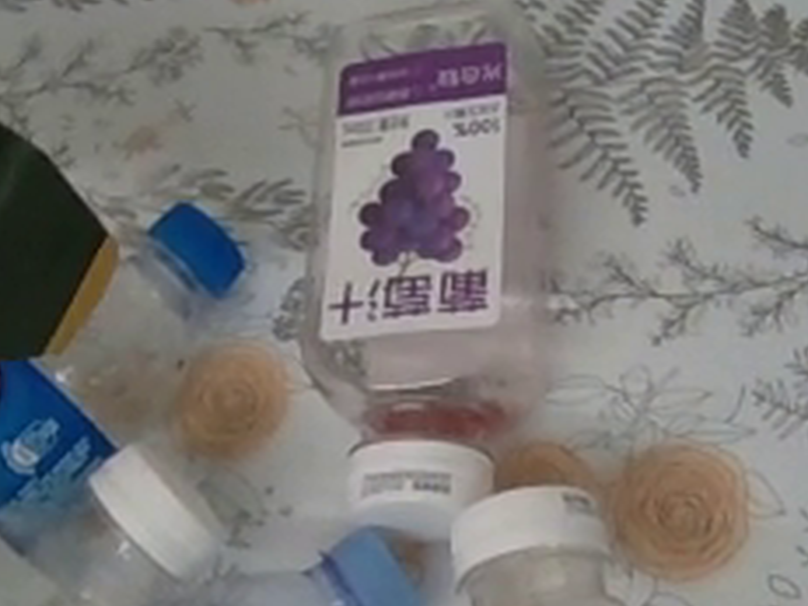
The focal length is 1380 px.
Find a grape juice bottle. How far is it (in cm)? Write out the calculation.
Position in the image: (421, 331)
Opposite edges: (308, 266), (542, 274)
Apparent size = sqrt((542 - 308)^2 + (274 - 266)^2) = 234 px
Physical size ≈ 6.8 cm
Depth = focal length * physical size / apparent size = 1380 * 6.8 / 234 = 40.1 cm
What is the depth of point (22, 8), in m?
0.523
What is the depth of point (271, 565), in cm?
41.5
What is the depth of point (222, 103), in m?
0.480
